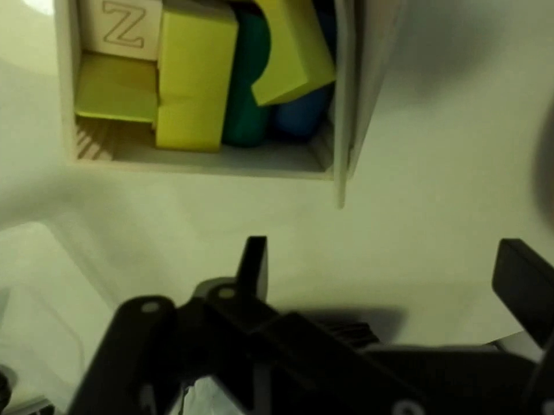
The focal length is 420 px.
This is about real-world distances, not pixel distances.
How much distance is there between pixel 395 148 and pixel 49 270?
0.24 meters

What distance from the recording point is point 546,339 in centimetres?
12.3

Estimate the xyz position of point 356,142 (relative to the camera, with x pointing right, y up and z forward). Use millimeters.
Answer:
(39, 32, 206)

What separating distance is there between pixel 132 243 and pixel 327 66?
0.17 m

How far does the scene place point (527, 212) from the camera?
0.37 meters

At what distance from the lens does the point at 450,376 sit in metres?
0.09

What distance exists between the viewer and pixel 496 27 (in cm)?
25.7

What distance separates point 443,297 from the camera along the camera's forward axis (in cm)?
41.3

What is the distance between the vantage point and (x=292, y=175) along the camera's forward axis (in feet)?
0.69

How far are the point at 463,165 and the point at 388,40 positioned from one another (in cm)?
16.9

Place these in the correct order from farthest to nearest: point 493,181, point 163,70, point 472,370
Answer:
point 493,181 > point 163,70 > point 472,370

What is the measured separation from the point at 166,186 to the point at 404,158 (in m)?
0.17

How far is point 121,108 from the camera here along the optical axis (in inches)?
6.78

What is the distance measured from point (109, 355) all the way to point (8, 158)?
7.32 inches

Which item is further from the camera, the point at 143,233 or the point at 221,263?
the point at 221,263

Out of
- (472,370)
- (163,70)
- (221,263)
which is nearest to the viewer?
(472,370)

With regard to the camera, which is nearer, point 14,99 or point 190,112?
point 190,112

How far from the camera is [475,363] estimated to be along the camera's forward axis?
0.292ft

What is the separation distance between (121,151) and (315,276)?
204 mm

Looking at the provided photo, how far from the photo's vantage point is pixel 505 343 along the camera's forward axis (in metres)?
0.50

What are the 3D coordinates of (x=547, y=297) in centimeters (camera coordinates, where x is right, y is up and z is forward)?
(8.1, -2.7, 12.2)

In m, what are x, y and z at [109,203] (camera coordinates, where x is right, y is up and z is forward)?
(-0.101, 0.003, 0.262)
